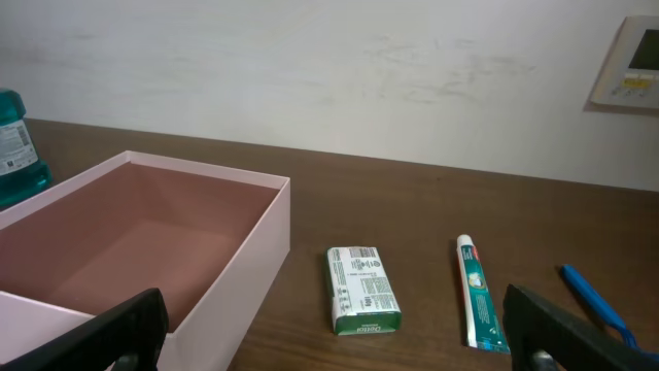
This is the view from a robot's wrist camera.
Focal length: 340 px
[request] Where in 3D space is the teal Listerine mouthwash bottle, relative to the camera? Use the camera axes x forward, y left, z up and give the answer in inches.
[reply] 17.6, 16.0, 0.3
